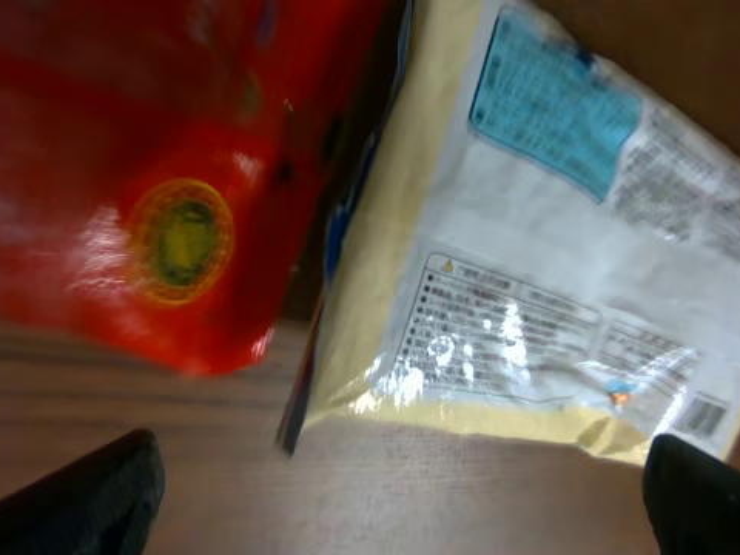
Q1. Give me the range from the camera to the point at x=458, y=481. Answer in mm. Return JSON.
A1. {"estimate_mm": 198}

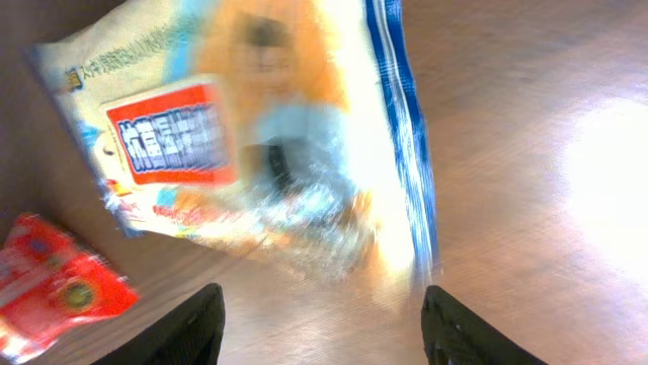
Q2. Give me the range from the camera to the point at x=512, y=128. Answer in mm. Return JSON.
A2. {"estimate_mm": 166}

